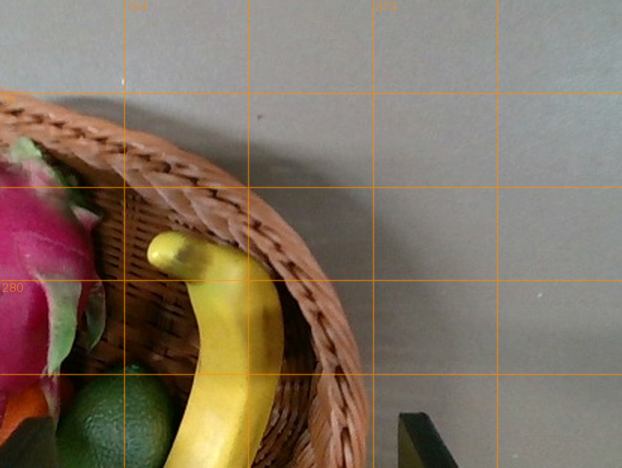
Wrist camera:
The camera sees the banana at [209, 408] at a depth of 275 mm.
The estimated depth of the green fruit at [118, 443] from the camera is 281 mm.
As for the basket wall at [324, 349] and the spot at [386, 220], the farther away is the spot at [386, 220].
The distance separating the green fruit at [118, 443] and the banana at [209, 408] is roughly 51 mm.
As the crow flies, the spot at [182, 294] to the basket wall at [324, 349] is 108 mm.
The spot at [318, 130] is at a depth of 301 mm.
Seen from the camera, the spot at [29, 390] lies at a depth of 286 mm.
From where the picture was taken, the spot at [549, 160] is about 279 mm away.
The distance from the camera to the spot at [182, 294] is 320 mm.
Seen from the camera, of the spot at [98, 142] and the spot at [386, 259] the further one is the spot at [386, 259].
